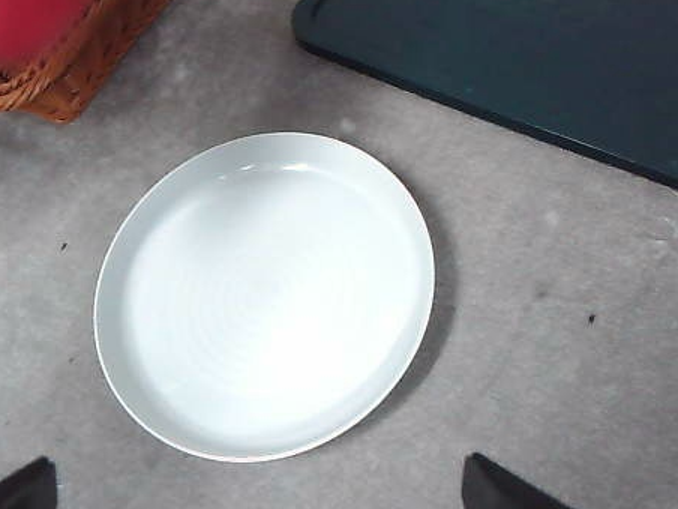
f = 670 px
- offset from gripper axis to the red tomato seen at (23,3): Left: 8 cm, up: 9 cm
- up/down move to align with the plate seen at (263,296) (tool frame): Down: 5 cm
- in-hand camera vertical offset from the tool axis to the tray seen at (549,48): Up: 7 cm
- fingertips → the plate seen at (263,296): 25 cm
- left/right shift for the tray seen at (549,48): Right: 16 cm
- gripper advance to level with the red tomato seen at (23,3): 16 cm
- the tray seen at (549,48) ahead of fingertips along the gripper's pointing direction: 29 cm
